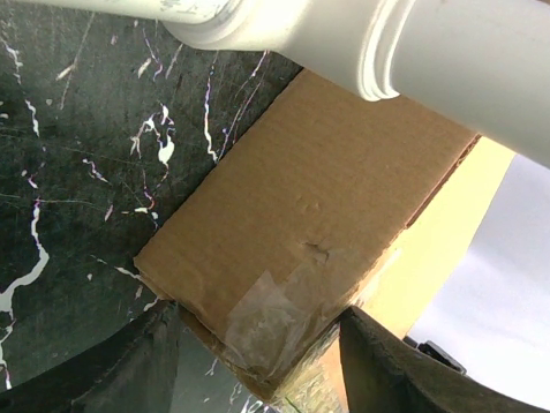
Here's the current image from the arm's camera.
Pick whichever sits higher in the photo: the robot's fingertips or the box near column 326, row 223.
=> The box near column 326, row 223
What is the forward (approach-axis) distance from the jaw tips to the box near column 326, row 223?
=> Around 20 mm
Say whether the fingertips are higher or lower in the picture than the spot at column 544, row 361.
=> Higher
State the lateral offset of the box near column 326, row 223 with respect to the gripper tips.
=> Right 21 mm
